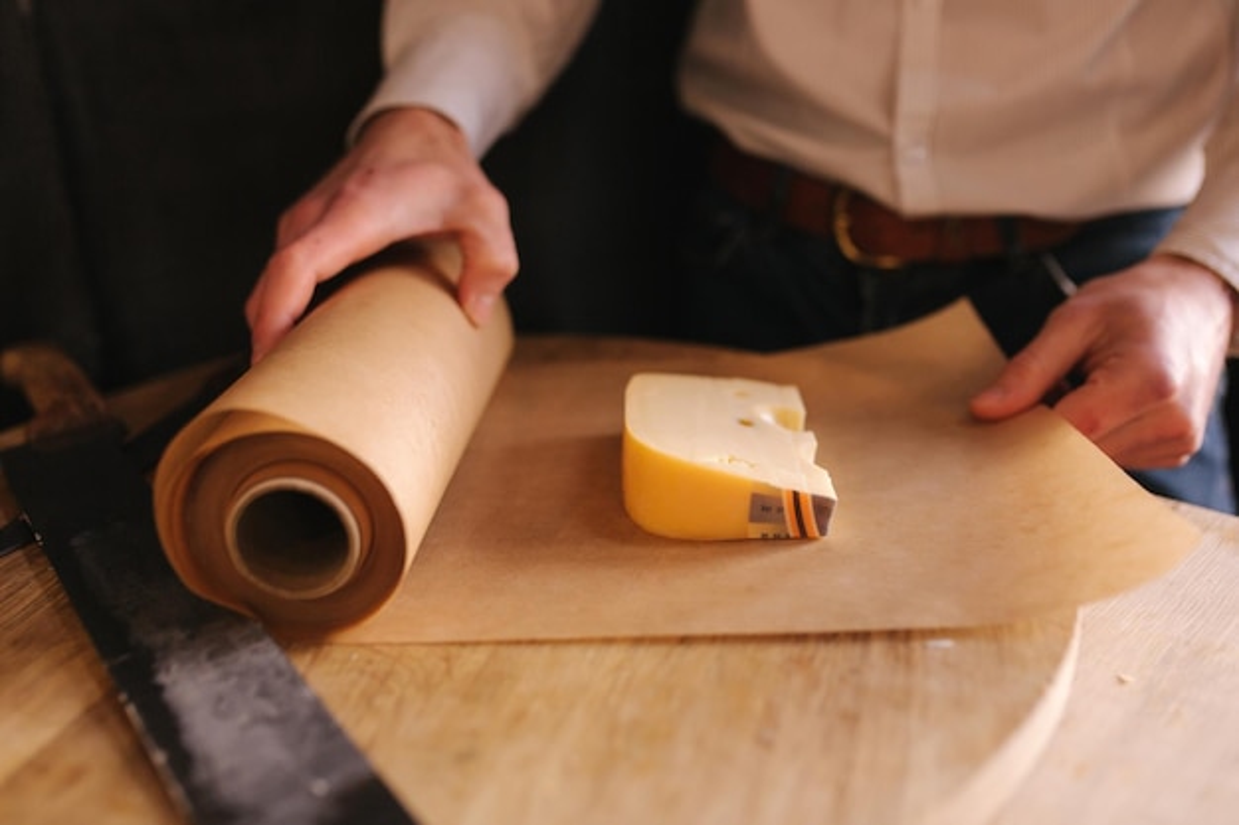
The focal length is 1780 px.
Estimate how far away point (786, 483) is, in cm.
86.1
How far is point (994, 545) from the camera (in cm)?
85.7
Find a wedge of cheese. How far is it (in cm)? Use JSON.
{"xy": [721, 459], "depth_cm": 87.7}
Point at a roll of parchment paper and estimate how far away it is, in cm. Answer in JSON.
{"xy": [329, 454], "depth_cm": 81.2}
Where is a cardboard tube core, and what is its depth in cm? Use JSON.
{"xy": [293, 539], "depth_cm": 86.0}
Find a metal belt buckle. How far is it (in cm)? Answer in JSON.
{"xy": [850, 244], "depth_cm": 118.4}
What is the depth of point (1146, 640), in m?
0.848
